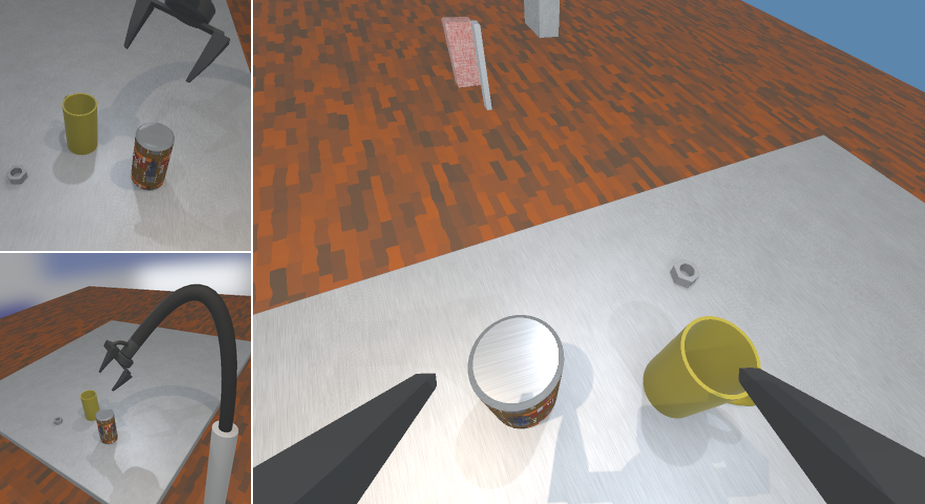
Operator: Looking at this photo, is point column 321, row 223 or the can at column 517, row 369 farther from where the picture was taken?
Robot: point column 321, row 223
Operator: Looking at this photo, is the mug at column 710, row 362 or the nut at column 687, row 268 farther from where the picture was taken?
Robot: the nut
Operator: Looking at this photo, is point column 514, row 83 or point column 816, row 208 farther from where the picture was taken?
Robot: point column 514, row 83
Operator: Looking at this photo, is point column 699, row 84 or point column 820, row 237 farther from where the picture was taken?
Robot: point column 699, row 84
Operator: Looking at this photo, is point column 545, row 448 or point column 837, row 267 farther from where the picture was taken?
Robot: point column 837, row 267
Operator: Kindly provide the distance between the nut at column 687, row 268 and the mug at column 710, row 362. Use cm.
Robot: ~14.3 cm
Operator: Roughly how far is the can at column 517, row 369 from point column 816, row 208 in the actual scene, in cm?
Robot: ~59.2 cm
